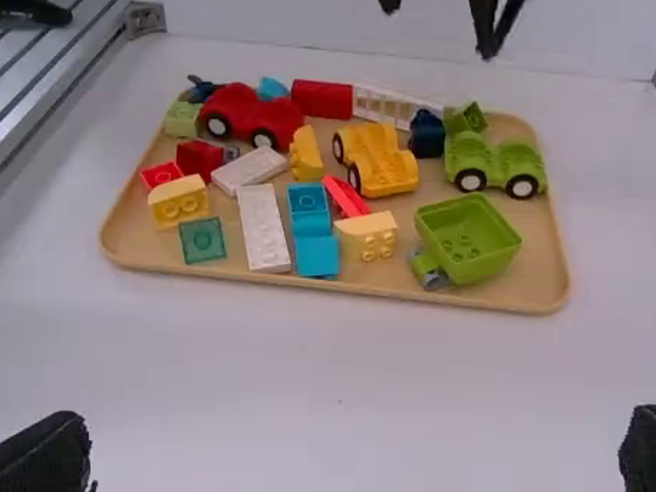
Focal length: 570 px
the camera and the worktop near 342,373 less than 60 cm apart?
Answer:
yes
What's the camera's distance to the surface at 638,49?
Answer:
The surface at 638,49 sits about 66.5 cm away.
How far is the surface at 95,349 located from the worktop near 342,373?
Answer:
17.2 cm
Please tell me the depth of the surface at 540,10 as seen from the camera.
Answer:
64.9 cm from the camera.
